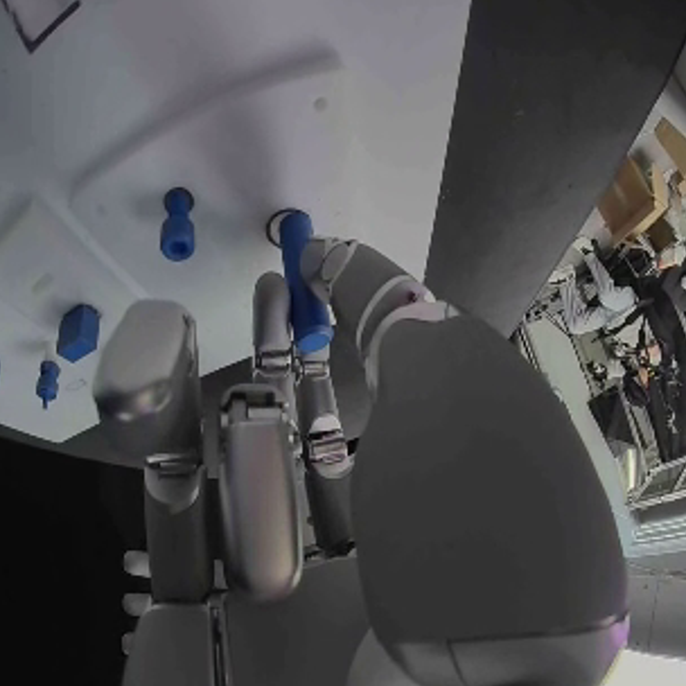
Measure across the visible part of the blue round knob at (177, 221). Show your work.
Physical size: about 2.4 cm
Endpoints: (177, 188), (177, 260)
Size in the image = 260 - 188 = 72 px
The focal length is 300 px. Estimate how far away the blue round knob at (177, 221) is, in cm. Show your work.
Depth = focal length * physical size / size in the image = 300 * 2.4 / 72 = 10.0 cm
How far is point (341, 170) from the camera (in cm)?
12.1
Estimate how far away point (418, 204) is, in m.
0.160
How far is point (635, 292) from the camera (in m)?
1.879
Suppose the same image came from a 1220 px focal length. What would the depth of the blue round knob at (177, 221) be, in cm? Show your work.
Depth = focal length * physical size / size in the image = 1220 * 2.4 / 72 = 40.7 cm
